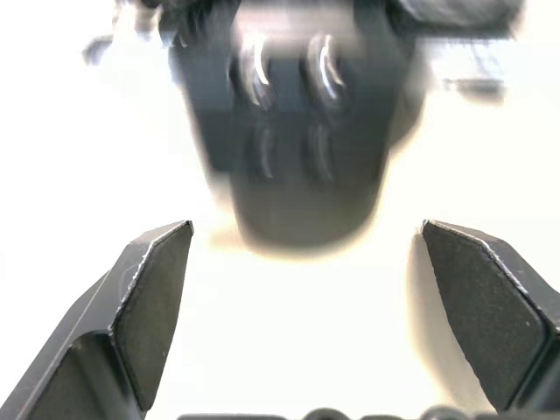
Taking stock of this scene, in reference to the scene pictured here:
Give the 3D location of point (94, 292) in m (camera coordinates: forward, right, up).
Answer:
(0.064, -0.034, -0.016)

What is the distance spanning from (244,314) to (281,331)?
1.1cm

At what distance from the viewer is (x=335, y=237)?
0.344ft

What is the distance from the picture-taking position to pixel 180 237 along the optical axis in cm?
10.0

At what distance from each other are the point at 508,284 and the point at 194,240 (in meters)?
0.083

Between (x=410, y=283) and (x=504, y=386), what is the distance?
0.037 m

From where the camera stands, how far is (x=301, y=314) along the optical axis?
0.098 meters

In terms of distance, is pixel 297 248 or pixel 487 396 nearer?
pixel 487 396

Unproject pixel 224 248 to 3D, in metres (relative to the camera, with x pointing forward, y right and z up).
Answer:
(0.107, -0.016, -0.012)

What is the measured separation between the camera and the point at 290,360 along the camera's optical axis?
0.299 ft

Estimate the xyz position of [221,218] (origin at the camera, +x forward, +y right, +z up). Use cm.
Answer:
(11.0, -1.8, -0.3)

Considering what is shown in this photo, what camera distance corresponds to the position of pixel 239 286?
10.1 cm

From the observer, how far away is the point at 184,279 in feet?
0.331

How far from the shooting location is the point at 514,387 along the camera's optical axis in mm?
64

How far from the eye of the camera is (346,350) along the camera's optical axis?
0.093 metres

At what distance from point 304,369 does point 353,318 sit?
0.020 metres

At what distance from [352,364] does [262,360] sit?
0.078ft

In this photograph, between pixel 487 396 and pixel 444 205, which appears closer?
pixel 487 396

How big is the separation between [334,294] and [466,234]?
1.56 inches

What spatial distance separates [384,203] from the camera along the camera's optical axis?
0.352ft

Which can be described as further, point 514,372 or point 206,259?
point 206,259
